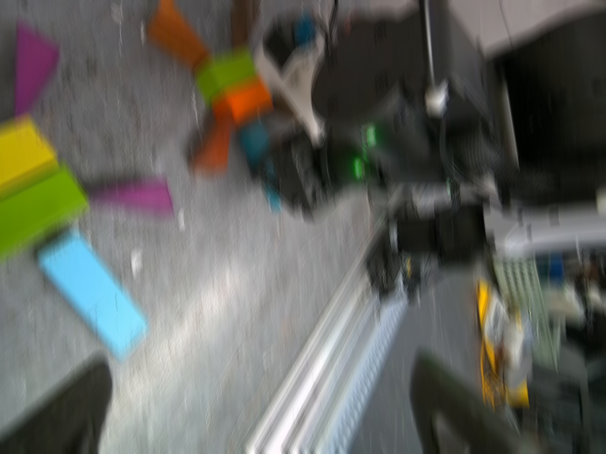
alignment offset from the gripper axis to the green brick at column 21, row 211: 14 centimeters left / 0 centimeters up
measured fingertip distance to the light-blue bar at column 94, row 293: 16 centimeters
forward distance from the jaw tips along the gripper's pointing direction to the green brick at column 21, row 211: 10 centimeters
